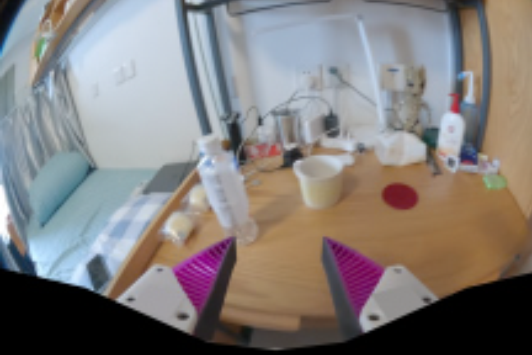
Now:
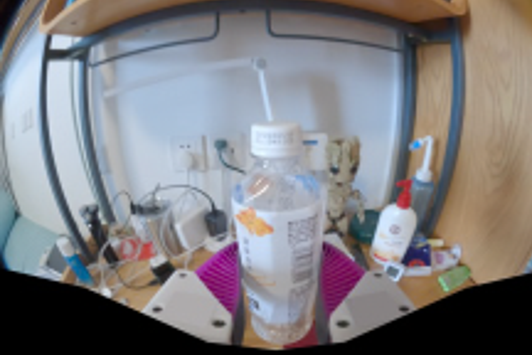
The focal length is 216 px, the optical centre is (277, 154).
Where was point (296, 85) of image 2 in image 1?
[381, 31]
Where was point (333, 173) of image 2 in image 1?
[410, 87]
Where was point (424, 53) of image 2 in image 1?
[464, 14]
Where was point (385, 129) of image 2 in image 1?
[445, 67]
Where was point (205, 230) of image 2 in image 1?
[323, 128]
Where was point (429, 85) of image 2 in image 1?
[470, 37]
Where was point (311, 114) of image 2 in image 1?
[393, 52]
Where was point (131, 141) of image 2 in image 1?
[262, 71]
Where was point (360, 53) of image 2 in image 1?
[421, 11]
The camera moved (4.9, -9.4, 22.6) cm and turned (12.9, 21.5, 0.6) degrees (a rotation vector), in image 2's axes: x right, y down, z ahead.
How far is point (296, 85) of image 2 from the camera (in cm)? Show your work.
Match in image 1: (381, 31)
Lens distortion: too large to triangulate
Depth by eye: about 47.1 cm
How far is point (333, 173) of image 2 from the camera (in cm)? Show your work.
Match in image 1: (410, 87)
Lens distortion: too large to triangulate
Depth by eye: about 37.7 cm
